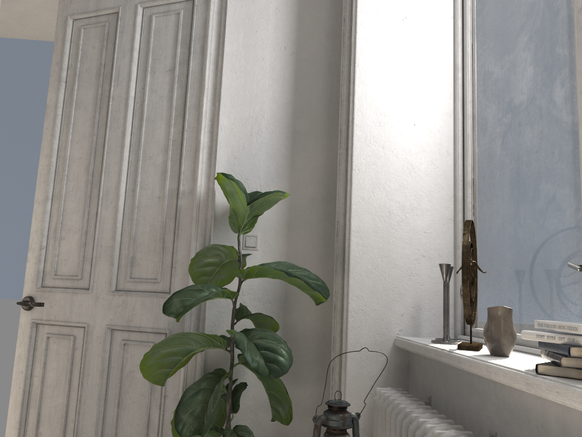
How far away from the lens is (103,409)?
2.52 metres

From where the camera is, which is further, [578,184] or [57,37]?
[57,37]

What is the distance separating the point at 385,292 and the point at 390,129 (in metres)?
0.72

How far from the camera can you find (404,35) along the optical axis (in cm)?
232

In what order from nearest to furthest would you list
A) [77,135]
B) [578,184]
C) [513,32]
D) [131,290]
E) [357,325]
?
[578,184], [513,32], [357,325], [131,290], [77,135]

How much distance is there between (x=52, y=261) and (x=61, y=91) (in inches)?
38.8

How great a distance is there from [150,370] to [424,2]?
2.08m

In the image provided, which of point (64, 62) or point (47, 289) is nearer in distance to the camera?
point (47, 289)

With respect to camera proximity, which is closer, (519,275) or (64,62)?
(519,275)

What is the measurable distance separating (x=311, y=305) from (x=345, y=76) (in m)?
1.11

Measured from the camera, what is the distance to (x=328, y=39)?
2684mm

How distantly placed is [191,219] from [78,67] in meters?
1.23

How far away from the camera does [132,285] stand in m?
2.58

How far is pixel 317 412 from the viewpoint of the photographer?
7.88 feet

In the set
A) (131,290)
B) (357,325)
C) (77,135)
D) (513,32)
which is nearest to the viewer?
(513,32)

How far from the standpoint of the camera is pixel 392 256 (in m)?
2.17

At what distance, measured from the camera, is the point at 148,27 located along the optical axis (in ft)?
9.23

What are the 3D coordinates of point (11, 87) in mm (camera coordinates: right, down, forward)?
(-20725, -10000, 37393)

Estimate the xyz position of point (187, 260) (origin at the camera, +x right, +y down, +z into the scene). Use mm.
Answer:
(-510, 187, 2478)

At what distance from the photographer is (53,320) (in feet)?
8.81

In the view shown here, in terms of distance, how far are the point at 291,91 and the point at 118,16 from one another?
44.3 inches

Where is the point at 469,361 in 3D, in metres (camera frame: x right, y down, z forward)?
(0.49, 0.38, 1.38)

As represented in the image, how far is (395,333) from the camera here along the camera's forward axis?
2.12 meters
